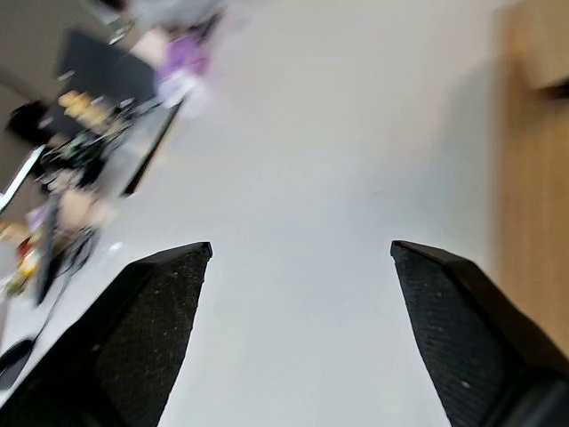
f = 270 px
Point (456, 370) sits 2.4 in from the camera.
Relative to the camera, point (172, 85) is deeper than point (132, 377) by 19.8 in.
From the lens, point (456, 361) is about 2.4 in away.
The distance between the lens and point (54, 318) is 19.2 in.
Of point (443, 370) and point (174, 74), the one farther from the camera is point (174, 74).
